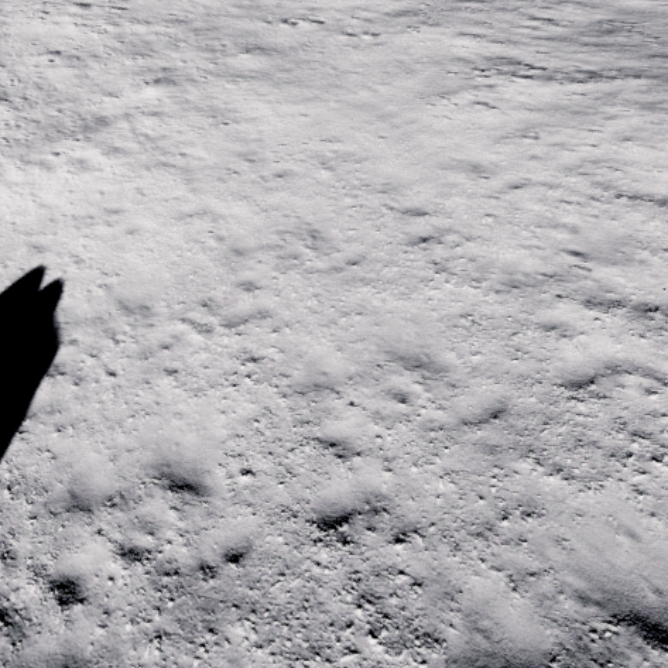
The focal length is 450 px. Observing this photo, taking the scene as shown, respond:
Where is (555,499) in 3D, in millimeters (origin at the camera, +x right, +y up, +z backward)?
(2767, -2051, -6279)

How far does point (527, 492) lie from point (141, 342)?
7.02 meters

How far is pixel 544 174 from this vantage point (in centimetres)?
1067

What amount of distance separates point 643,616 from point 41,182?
15622 mm

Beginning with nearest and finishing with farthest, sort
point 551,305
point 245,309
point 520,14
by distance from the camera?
point 551,305 → point 245,309 → point 520,14

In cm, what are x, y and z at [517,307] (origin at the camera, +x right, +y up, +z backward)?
(322, 53, -841)

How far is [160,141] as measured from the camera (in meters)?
13.2

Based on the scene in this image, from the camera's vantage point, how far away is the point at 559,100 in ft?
42.1

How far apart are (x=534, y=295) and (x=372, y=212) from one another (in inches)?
159

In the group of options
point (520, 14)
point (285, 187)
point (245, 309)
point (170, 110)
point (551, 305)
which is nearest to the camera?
point (551, 305)

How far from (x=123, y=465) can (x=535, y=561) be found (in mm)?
5914

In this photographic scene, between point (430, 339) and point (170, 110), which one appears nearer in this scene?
point (430, 339)

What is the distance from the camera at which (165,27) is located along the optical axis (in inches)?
717

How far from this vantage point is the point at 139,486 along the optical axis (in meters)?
6.96

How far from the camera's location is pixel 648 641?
5259mm

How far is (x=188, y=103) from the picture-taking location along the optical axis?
1447 cm

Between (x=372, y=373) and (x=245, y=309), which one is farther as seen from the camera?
(x=245, y=309)

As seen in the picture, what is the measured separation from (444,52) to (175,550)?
55.8 feet

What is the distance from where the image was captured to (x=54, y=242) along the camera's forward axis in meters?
10.9

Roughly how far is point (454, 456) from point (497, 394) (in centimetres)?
129

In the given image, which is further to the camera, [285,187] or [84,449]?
[285,187]

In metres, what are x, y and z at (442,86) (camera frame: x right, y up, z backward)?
(3.40, 7.85, -14.04)

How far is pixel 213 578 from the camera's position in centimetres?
608
